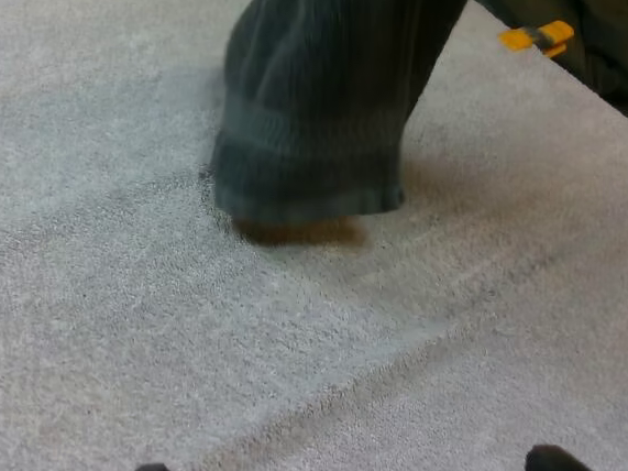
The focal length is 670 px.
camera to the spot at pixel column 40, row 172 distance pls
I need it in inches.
15.6 in.
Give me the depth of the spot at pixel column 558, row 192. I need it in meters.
0.508 m.
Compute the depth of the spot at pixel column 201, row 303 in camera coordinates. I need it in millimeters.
373 mm.
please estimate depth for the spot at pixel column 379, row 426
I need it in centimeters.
35.7 cm.
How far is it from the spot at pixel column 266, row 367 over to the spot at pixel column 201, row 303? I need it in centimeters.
5.1 cm.
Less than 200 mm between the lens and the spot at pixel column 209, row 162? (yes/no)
No.
